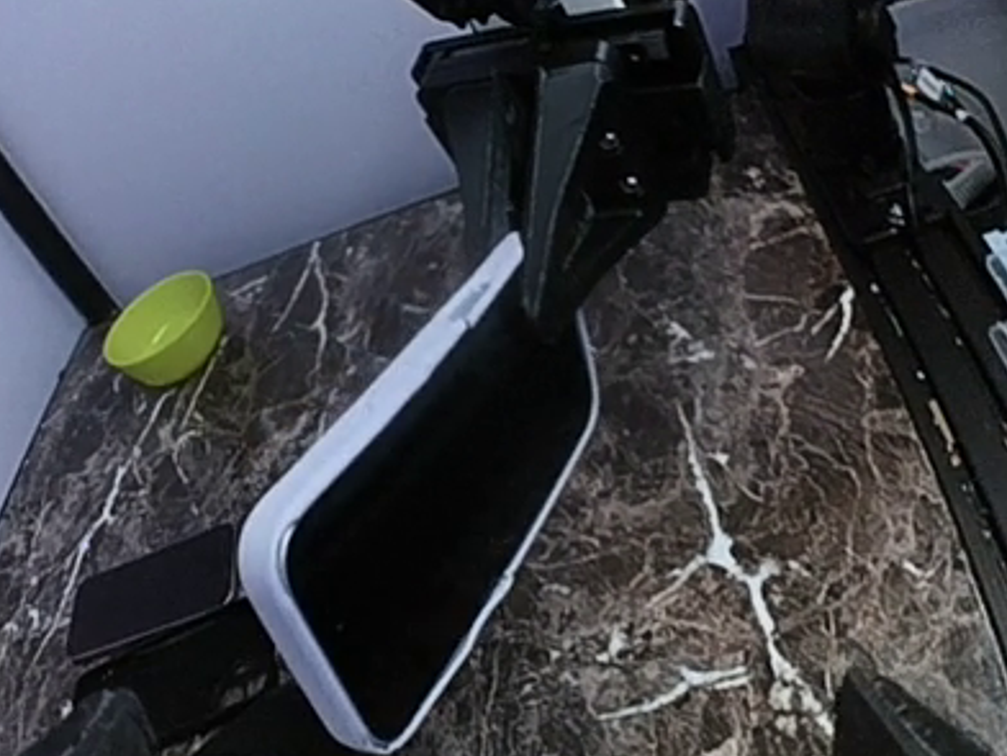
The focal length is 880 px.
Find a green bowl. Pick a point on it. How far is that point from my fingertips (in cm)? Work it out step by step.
Where the fingertips would meet: pixel (493, 744), depth ≈ 9.2 cm
Green bowl: pixel (165, 338), depth ≈ 75.0 cm
Forward = object depth - fingertip depth = 75.0 - 9.2 = 65.8 cm
Right of the fingertips ≈ -27.4 cm
Down from the fingertips ≈ 0.0 cm
Distance = sqrt(forward^2 + right^2 + down^2) = sqrt(65.8^2 + (-27.4)^2 + 0.0^2) = 71.3 cm
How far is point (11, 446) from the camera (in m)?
0.771
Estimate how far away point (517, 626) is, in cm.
41.9
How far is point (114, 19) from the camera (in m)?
0.752
